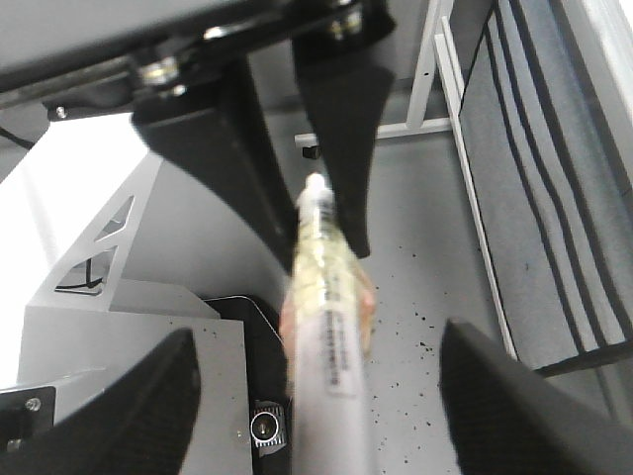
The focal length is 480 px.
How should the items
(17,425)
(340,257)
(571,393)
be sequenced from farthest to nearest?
1. (571,393)
2. (17,425)
3. (340,257)

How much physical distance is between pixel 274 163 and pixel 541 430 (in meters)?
0.103

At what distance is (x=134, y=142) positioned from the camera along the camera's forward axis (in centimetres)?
42.8

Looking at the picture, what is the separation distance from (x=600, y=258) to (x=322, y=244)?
352mm

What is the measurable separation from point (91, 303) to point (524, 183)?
48.0cm

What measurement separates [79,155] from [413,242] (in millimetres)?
829

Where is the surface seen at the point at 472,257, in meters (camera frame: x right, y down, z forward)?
(0.346, 0.070, 1.106)

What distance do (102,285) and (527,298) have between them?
47.6 centimetres

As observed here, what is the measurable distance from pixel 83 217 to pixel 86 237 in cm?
2.3

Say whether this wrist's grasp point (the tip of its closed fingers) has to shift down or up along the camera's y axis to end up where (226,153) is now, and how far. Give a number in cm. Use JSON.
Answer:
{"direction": "up", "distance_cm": 4.9}

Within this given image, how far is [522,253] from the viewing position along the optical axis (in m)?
0.544

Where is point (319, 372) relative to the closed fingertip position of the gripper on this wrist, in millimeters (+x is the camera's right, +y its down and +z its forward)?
(-1, -5, -26)

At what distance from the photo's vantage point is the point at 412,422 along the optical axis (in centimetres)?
99.6

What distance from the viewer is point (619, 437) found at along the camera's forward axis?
0.068 m

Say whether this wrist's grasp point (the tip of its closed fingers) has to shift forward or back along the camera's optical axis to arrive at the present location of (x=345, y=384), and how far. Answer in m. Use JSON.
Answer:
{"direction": "back", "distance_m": 0.029}

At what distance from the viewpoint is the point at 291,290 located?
12.2cm

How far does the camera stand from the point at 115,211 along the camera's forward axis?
0.456 meters

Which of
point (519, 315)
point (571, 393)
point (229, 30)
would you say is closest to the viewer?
point (229, 30)

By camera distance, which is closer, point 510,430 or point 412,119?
point 510,430

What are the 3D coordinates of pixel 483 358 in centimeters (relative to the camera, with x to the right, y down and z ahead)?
(3.1, 2.5, 9.4)

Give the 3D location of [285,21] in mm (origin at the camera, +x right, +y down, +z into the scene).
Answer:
(-7, -39, 93)

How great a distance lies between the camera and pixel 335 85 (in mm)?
102

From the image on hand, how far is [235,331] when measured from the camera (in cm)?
89.1

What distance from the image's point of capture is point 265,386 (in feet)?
3.016

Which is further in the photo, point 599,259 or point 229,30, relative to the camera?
point 599,259

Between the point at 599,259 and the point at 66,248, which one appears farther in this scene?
the point at 66,248

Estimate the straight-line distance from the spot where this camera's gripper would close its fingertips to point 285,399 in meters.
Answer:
0.863
